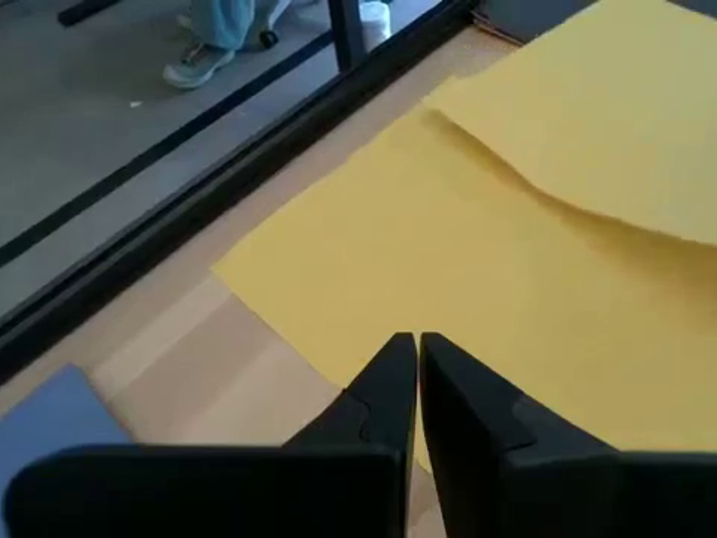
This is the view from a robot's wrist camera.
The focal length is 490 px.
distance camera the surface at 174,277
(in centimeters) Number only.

29.1

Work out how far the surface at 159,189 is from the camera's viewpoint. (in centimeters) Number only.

149.0

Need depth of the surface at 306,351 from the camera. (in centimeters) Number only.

25.3

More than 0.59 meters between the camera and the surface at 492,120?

No

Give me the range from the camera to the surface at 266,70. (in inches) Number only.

69.9

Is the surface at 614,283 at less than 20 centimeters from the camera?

No

